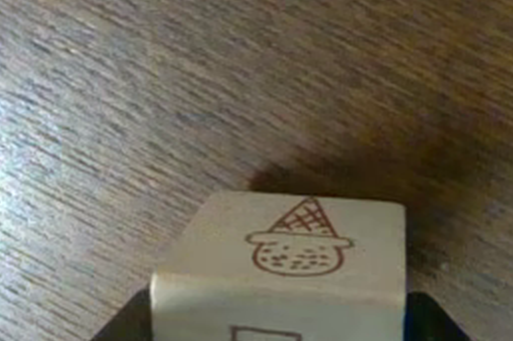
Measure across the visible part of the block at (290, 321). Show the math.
Real size ~ 2.9 cm
Edges: (152, 321), (402, 321)
Size in the image = 402 - 152 = 250 px
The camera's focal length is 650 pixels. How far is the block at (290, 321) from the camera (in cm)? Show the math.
Distance from the camera = focal length * real size / size in the image = 650 * 2.9 / 250 = 7.5 cm
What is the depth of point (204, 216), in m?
0.091
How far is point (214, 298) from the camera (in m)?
0.075
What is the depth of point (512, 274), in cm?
9.8
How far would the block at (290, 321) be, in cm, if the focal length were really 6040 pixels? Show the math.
Distance from the camera = focal length * real size / size in the image = 6040 * 2.9 / 250 = 70.1 cm
